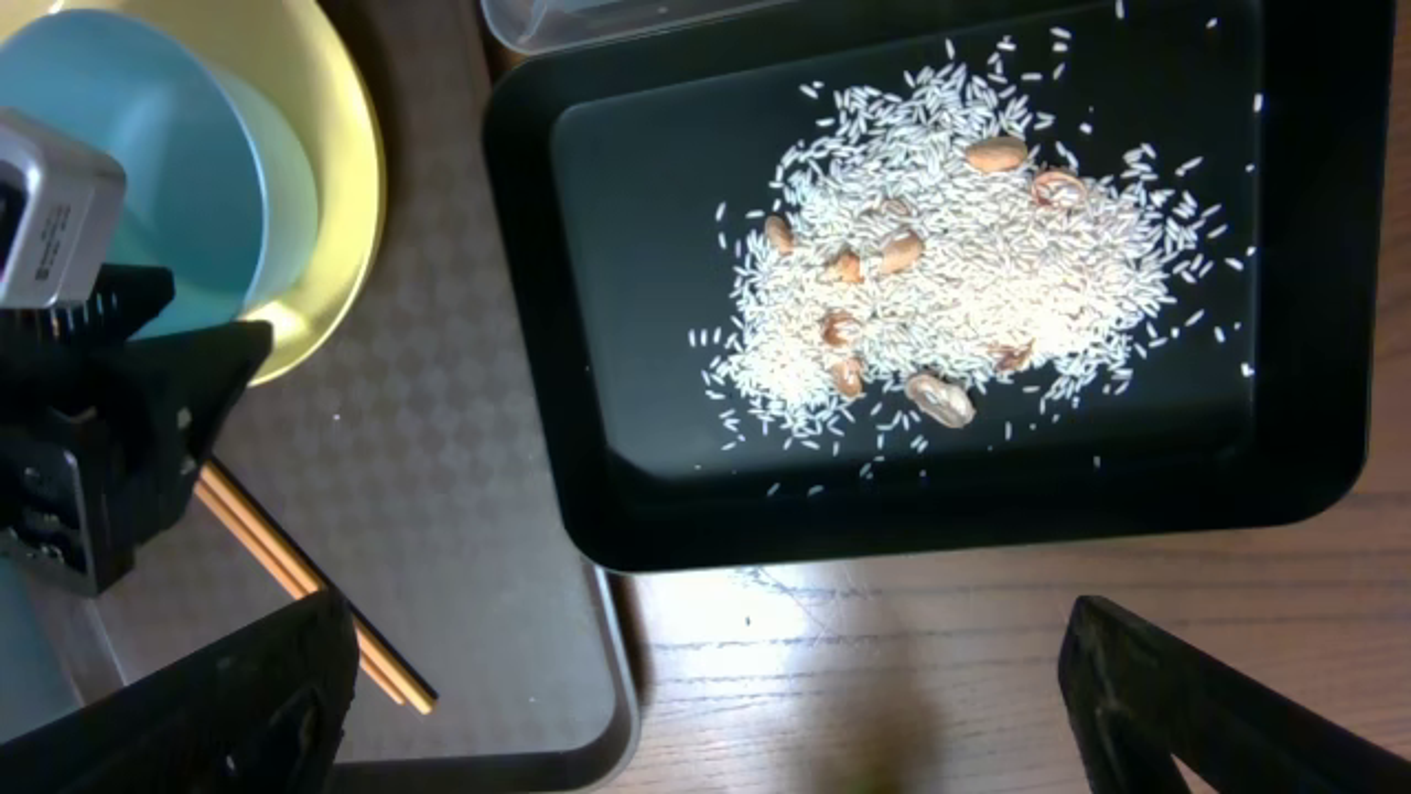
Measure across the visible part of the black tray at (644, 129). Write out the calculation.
Physical span ≈ 27.8 cm
Opposite edges: (519, 301), (1376, 239)
Apparent span = √((1376 - 519)² + (301 - 239)²) = 859 px
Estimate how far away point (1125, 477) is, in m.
0.274
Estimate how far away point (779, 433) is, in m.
0.292
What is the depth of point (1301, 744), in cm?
5.9
